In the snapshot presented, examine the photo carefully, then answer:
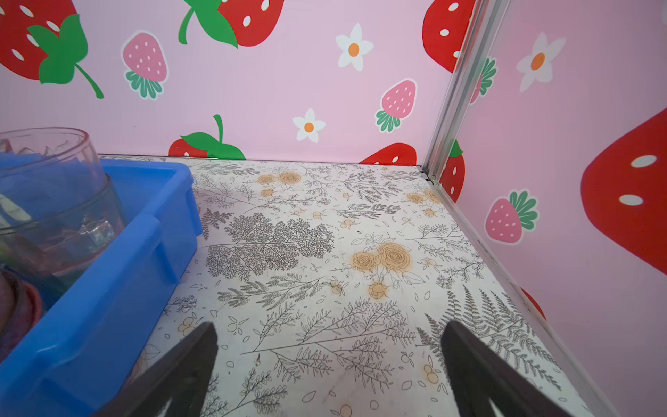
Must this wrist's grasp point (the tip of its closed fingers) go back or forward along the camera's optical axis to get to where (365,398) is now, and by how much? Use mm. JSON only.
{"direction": "forward", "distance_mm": 90}

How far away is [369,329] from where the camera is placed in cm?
22.5

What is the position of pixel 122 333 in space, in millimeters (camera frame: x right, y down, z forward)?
(-146, 86, 165)

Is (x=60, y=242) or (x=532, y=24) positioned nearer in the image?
(x=60, y=242)

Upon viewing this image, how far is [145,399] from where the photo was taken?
0.060 m

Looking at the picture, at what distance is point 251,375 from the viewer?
19.0 centimetres

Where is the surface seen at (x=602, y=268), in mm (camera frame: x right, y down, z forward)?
(274, 62, 235)

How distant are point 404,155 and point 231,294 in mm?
429

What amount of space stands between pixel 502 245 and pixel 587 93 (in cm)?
20.1

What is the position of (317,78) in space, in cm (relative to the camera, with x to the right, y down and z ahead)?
(-2.2, -21.1, 42.4)

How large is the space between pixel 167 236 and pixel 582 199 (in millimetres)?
420

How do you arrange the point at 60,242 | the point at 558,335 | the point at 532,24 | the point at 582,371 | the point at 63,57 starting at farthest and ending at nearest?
the point at 63,57 → the point at 532,24 → the point at 558,335 → the point at 582,371 → the point at 60,242

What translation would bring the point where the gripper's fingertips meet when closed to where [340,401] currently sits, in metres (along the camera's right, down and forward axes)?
(0.009, 0.094, 0.087)

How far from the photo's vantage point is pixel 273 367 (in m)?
0.195

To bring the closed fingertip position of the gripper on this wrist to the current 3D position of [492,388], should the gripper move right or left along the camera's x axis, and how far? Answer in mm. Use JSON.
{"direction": "right", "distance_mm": 48}

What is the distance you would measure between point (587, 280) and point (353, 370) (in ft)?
0.865

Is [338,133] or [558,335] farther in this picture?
[338,133]

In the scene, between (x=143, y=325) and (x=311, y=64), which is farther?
(x=311, y=64)

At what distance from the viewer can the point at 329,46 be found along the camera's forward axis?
1.308ft

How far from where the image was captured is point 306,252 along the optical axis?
11.47 inches

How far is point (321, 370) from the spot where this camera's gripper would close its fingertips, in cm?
13.0

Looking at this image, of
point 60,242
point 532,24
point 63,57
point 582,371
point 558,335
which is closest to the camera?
point 60,242

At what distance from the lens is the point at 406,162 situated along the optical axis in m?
0.530

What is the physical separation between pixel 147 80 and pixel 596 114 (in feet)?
2.041

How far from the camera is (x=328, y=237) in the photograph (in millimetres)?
314

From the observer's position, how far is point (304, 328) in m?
0.221

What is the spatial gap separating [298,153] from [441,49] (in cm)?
31.7
